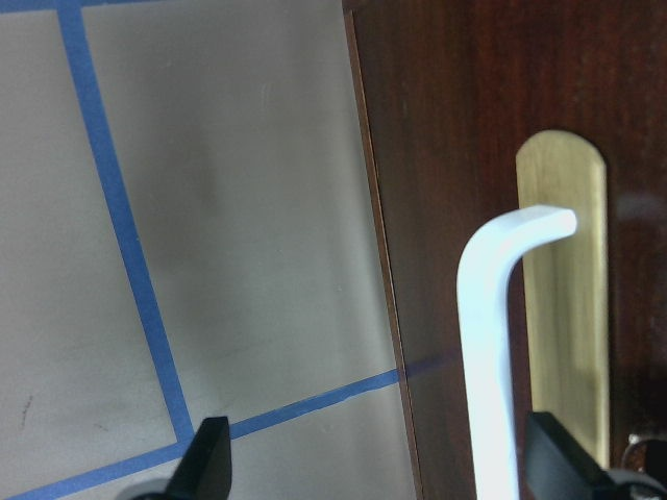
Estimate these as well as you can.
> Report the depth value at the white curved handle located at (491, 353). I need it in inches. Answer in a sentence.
The distance between the lens and the white curved handle located at (491, 353) is 5.2 in.
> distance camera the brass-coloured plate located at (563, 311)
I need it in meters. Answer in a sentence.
From the lens, the brass-coloured plate located at (563, 311) is about 0.142 m away.
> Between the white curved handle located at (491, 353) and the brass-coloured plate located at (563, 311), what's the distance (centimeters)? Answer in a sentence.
The actual distance between the white curved handle located at (491, 353) and the brass-coloured plate located at (563, 311) is close to 2.8 cm.
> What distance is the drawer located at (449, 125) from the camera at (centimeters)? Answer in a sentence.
Relative to the camera, the drawer located at (449, 125) sits at a depth of 18.7 cm.
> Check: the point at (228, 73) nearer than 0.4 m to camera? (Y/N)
Y
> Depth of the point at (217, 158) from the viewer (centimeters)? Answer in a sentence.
In this image, the depth of the point at (217, 158) is roughly 25.3 cm.
